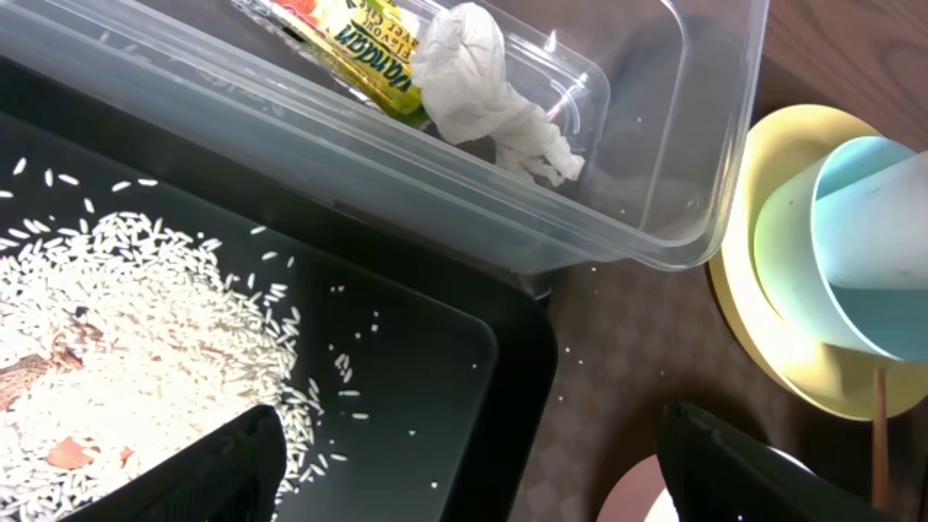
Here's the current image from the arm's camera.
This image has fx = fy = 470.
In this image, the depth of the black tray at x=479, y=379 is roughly 21.3 centimeters.
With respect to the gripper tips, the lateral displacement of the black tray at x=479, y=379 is 0.6 centimeters right.
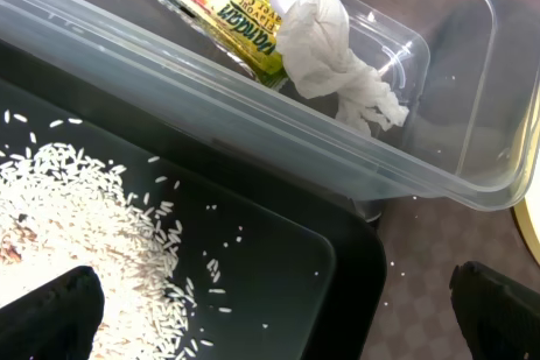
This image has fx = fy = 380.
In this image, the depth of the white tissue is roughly 19.7 centimeters.
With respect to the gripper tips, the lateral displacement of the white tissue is 3.3 centimeters right.
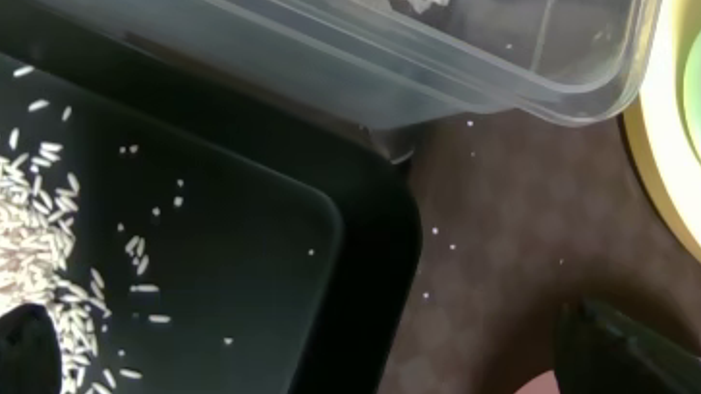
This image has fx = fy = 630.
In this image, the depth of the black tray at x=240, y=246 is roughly 20.7 centimeters.
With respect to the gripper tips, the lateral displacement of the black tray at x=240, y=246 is 2.0 centimeters left.
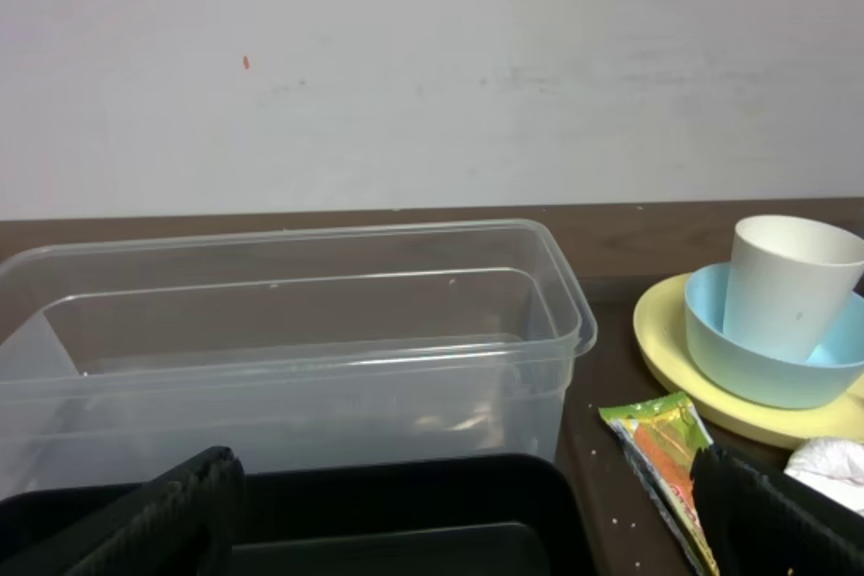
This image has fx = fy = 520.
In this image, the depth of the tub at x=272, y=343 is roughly 36.8 centimeters.
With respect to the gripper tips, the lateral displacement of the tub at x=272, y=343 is 13.7 centimeters left.
